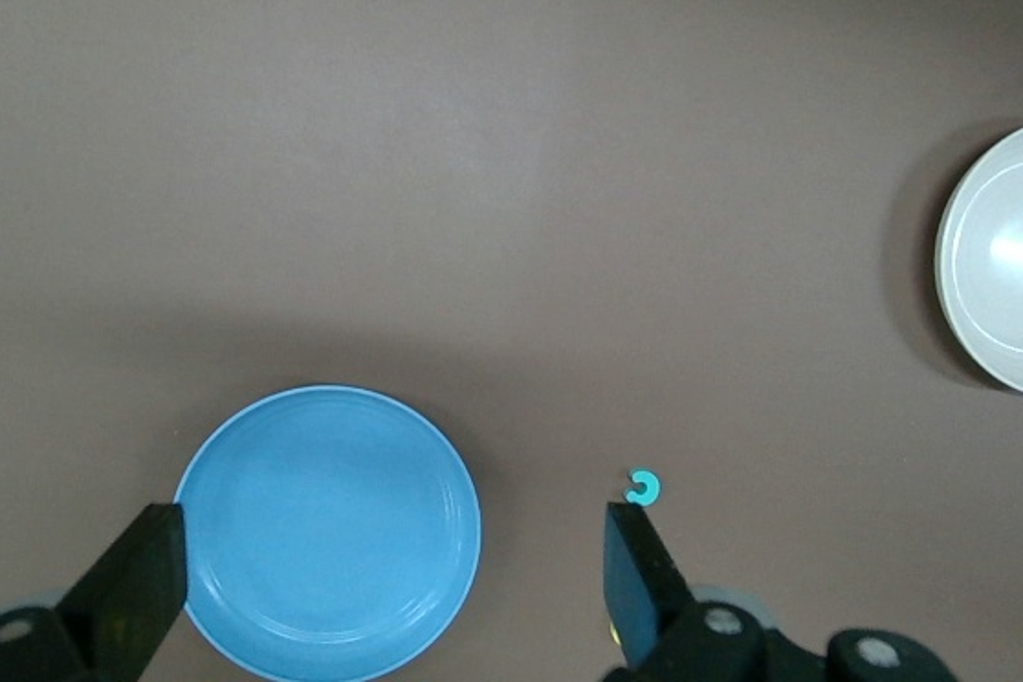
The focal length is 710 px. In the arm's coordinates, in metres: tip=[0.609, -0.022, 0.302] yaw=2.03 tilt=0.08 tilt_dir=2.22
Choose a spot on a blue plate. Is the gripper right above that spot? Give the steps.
Blue plate: pixel (332, 516)
Where the gripper would land: (391, 310)
Offset right in the picture ~ -0.043 m
Offset up in the picture ~ -0.136 m
Picture right, in the arm's axes = (cos(yaw), sin(yaw)) = (cos(2.03), sin(2.03)) = (-0.443, 0.896)
Picture up, in the arm's axes = (-sin(yaw), cos(yaw)) = (-0.896, -0.443)
Move = offset right * picture right + offset up * picture up = -0.043 * (-0.443, 0.896) + (-0.136) * (-0.896, -0.443) = (0.141, 0.022) m
Goal = tip + move = (0.609, -0.022) + (0.141, 0.022) = (0.750, 0.000) m
Length of the move = sqrt(0.141**2 + 0.022**2) = 0.143 m
Lined up (within 0.02 m)? 0.143 >= 0.02, so no
